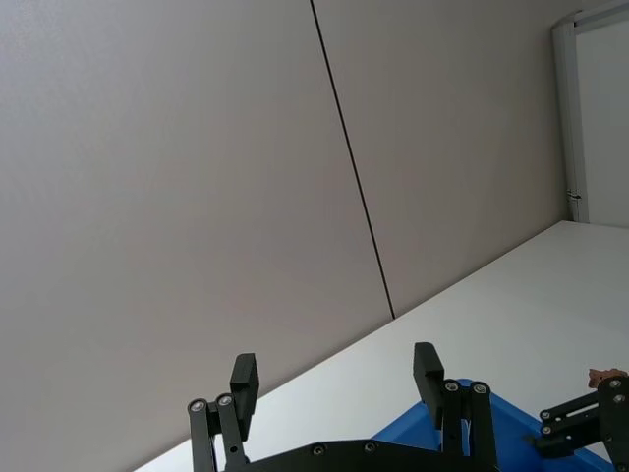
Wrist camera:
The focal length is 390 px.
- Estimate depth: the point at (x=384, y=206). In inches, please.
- Roughly 22.7 in
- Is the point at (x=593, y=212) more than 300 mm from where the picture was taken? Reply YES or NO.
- YES
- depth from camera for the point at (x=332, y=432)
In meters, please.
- Roughly 0.433 m
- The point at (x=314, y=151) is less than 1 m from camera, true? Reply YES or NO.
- YES
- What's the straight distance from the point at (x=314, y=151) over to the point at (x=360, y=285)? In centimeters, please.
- Roughly 20.9 cm
